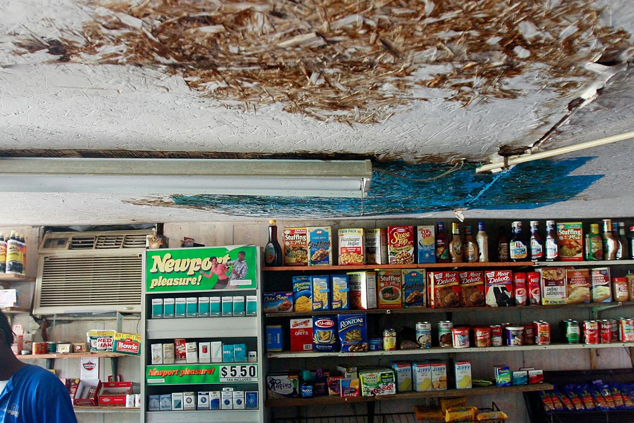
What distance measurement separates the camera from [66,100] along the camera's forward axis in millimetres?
1972

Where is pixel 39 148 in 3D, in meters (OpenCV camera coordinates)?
(-1.23, -0.28, 2.54)

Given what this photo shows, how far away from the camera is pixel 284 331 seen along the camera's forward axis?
4628 mm

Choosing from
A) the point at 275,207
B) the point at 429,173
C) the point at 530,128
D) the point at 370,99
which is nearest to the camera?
the point at 370,99

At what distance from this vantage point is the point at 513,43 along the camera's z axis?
1629mm

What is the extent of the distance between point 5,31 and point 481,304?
397 cm

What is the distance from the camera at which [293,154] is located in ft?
9.06

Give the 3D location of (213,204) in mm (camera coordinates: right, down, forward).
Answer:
(-717, -46, 3978)

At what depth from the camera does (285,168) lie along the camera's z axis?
108 inches

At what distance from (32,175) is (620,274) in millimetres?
4632

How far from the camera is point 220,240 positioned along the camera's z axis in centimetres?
494

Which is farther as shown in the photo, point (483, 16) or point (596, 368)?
point (596, 368)

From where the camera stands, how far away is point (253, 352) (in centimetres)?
428

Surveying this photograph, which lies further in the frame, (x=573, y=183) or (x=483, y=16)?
(x=573, y=183)

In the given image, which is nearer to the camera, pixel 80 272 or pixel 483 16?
pixel 483 16

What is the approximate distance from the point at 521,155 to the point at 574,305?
2.32 meters

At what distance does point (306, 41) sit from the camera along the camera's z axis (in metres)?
1.58

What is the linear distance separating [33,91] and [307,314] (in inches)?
120

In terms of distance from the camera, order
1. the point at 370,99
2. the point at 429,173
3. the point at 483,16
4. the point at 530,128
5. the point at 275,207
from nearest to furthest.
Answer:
the point at 483,16 → the point at 370,99 → the point at 530,128 → the point at 429,173 → the point at 275,207

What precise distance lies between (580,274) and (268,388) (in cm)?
267

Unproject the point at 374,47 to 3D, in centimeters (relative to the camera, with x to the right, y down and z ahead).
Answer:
(16, -45, 162)

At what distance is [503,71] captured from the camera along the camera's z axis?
1.83 meters

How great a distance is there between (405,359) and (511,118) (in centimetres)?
291
